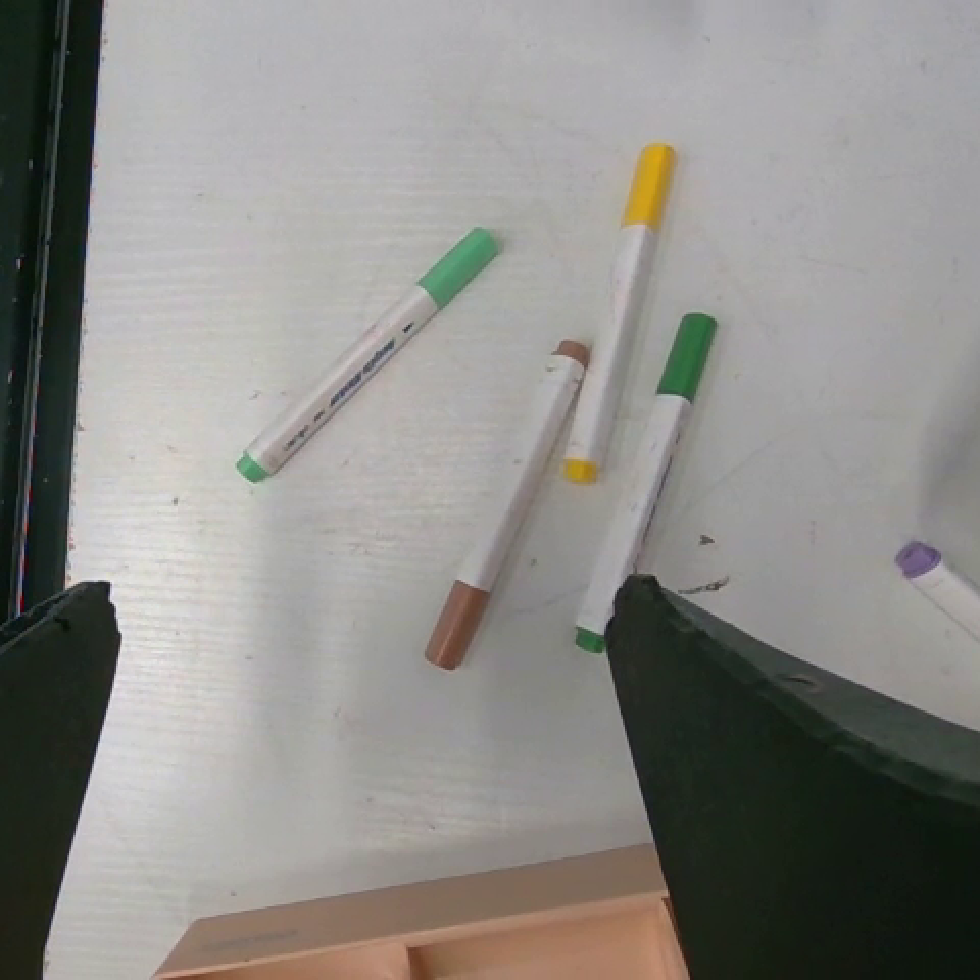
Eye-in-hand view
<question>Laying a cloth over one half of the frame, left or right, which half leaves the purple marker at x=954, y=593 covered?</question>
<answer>right</answer>
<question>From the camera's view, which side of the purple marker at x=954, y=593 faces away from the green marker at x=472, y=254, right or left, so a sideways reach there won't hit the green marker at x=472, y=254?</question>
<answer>right</answer>
